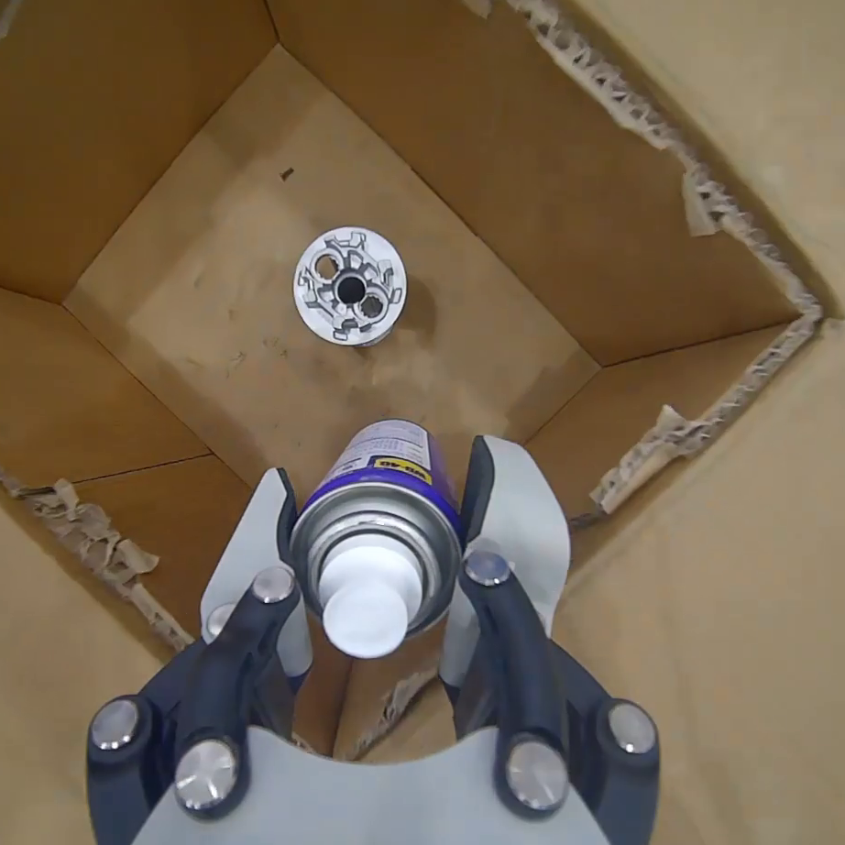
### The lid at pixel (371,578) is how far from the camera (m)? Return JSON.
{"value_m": 0.086}

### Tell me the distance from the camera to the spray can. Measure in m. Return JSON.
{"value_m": 0.094}

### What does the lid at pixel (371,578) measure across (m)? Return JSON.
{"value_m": 0.020}

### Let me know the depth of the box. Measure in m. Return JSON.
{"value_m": 0.147}

